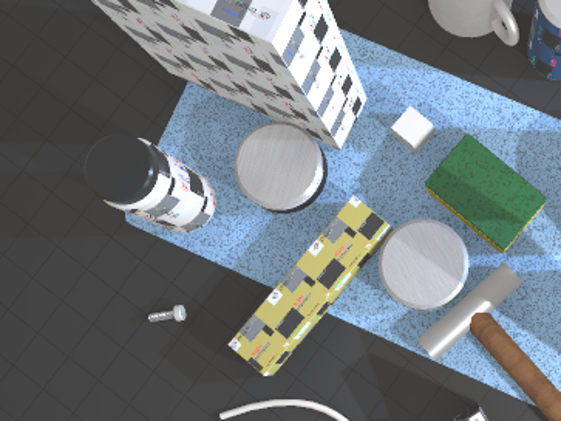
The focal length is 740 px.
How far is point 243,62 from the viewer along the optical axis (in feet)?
1.955

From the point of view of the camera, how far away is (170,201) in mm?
675

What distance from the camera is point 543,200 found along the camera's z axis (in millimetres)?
658

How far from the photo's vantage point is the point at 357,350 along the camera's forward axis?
711 millimetres

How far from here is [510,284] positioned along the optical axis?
2.172 feet

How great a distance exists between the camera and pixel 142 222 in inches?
30.99

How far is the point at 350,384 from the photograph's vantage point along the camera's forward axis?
2.319ft

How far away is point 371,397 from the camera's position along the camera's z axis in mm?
700

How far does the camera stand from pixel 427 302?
668 mm
